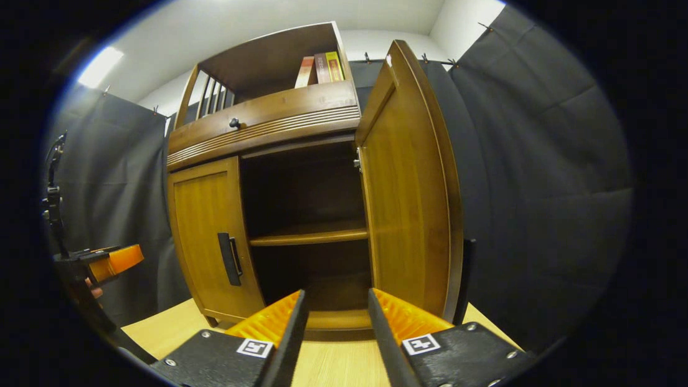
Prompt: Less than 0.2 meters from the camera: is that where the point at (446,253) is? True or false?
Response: True

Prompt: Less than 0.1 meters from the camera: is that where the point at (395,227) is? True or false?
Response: False

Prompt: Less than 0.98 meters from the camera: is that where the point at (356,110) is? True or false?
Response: True

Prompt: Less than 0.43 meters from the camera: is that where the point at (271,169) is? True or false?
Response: False

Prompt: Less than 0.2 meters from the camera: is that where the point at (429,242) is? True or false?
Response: True

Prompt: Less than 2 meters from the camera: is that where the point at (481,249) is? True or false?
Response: True

